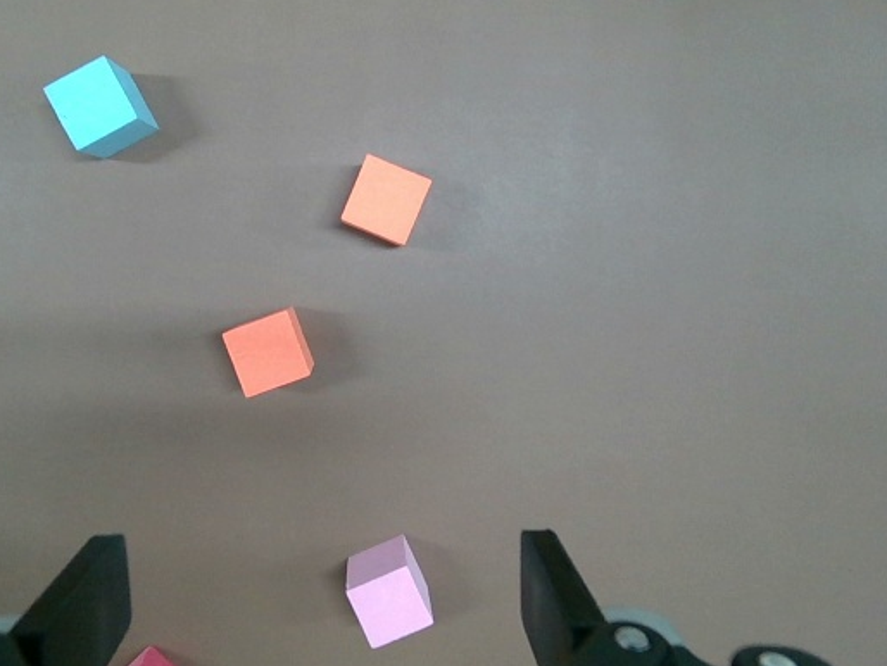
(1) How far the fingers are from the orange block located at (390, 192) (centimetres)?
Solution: 42.2 cm, roughly.
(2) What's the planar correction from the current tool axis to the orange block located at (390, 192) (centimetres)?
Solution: It's 3.2 cm to the right and 10.1 cm up.
